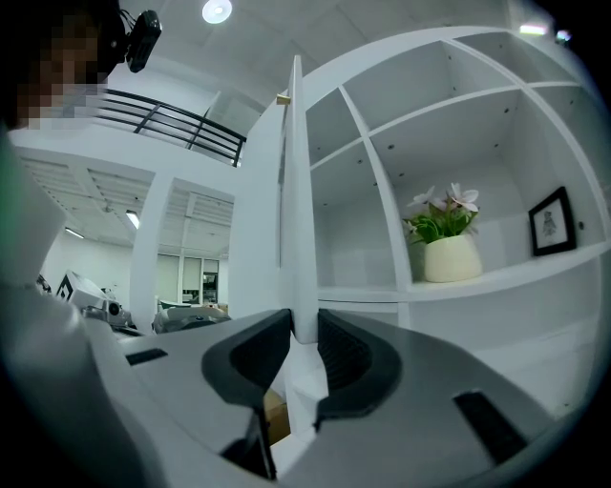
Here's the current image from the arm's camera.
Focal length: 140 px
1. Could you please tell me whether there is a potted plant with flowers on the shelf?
Yes, there is a potted plant with flowers on the shelf.
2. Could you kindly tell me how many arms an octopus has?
An octopus has eight arms.
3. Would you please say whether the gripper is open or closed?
Closed on a white panel's edge
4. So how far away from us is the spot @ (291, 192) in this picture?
12.0 cm
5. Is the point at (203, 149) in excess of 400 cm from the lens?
No
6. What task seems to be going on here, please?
Moving a white cabinet door
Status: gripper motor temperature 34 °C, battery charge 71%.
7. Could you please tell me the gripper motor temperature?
34 °C
